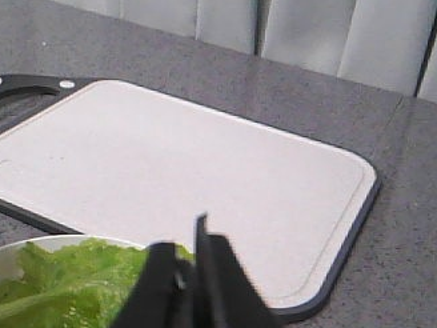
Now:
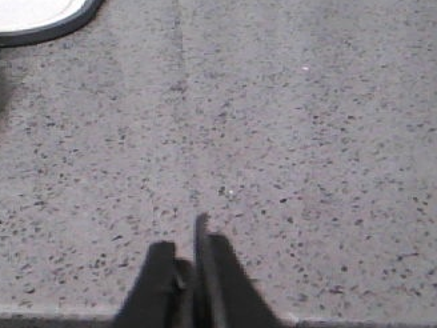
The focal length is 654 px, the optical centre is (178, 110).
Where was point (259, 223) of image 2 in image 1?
out of view
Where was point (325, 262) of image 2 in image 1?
out of view
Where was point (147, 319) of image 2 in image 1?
on the gripper
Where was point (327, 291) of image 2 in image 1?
out of view
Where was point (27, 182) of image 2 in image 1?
out of view
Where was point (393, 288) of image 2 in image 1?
out of view
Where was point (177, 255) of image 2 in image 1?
on the gripper
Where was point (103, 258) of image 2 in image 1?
out of view
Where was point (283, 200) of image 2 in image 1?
out of view
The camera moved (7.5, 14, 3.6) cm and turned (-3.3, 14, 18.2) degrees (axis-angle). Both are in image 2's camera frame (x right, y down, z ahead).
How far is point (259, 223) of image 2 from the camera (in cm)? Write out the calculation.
Same point in image 1: out of view, so can't triangulate
Depth ≈ 23.2 cm
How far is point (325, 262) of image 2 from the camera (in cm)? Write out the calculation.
Same point in image 1: out of view, so can't triangulate
Depth ≈ 21.3 cm
